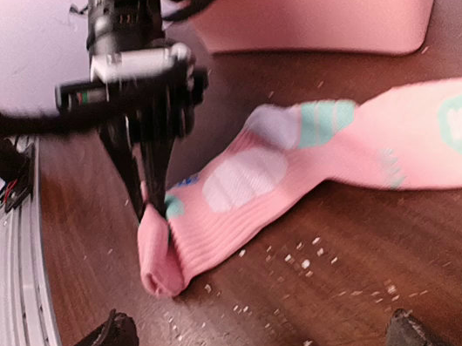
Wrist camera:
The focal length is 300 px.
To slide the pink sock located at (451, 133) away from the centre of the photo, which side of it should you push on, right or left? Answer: Left.
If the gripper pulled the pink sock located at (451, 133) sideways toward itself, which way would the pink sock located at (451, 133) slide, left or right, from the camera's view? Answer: Left.
